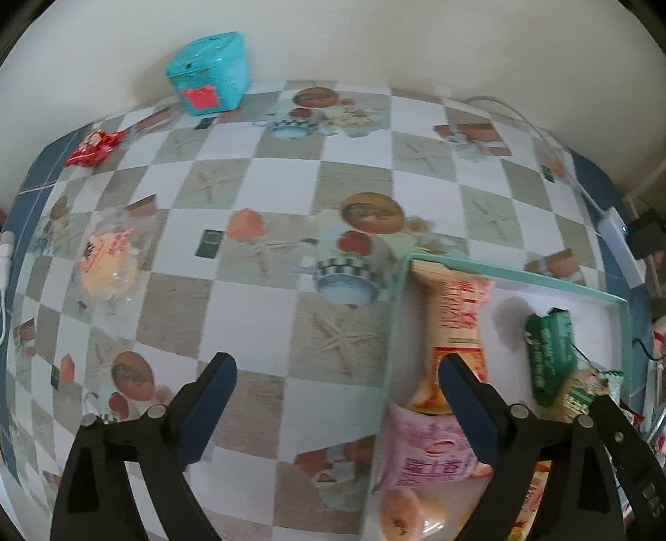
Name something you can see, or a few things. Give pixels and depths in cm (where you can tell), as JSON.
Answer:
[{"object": "checked tablecloth", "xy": [259, 165], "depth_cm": 23.0}, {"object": "clear-wrapped snack", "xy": [108, 265]}, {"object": "teal container", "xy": [211, 71], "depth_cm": 20.0}, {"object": "red packet", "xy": [93, 148]}]

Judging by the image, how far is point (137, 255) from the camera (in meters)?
0.168

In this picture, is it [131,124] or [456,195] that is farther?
[131,124]

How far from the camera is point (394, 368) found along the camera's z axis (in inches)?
6.62

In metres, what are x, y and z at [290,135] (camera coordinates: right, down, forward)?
(-0.044, -0.137, 0.245)

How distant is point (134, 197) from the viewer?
0.221m

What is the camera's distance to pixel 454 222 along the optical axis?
213 millimetres

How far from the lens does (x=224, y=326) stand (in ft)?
0.586

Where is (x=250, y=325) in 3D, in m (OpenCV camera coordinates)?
(-0.058, 0.038, 0.180)

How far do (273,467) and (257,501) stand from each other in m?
0.035

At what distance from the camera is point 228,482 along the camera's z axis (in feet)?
0.449

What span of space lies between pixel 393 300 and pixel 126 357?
222 millimetres

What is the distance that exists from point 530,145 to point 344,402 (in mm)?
376

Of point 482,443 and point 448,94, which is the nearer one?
point 482,443

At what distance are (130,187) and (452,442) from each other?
0.366 metres

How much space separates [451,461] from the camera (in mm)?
112

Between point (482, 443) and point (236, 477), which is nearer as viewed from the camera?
point (482, 443)

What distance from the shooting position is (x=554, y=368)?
0.141 metres
